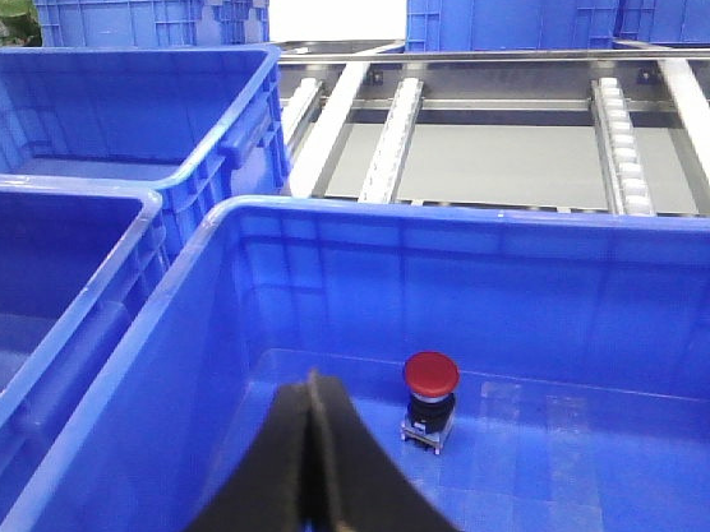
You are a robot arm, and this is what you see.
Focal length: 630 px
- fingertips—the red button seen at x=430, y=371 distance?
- It measures 344 millimetres.
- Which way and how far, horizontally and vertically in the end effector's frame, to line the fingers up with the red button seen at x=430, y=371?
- You'd move 89 millimetres to the right and 162 millimetres down.
